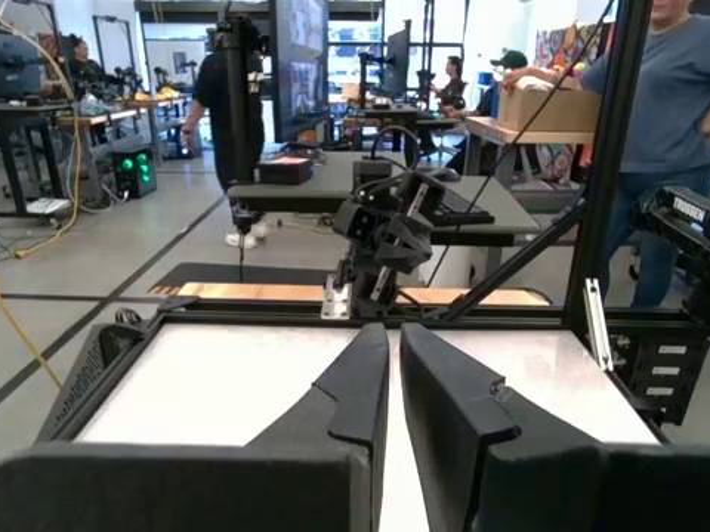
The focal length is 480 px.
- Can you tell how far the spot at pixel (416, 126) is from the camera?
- Close to 273 cm.
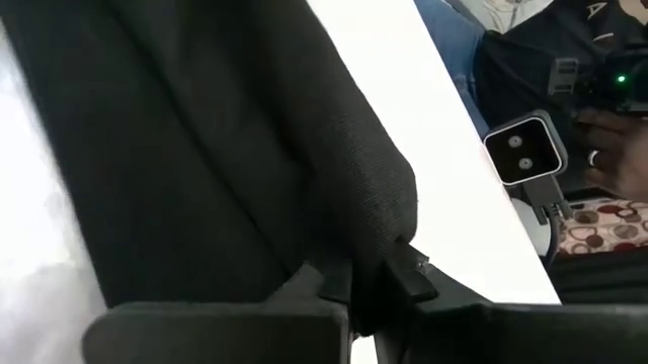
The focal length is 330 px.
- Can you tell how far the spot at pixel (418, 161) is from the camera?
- Close to 26 cm.
